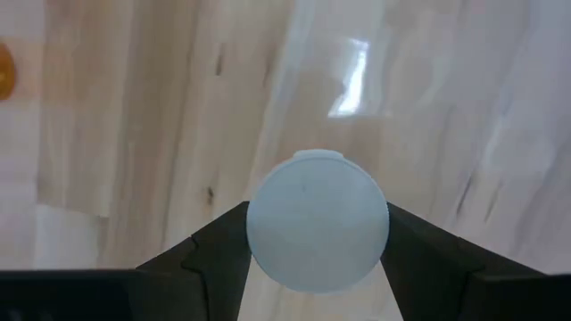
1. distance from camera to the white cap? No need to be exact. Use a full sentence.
The white cap has a depth from the camera of 9 centimeters.
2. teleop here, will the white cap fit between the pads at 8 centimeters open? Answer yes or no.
Yes.
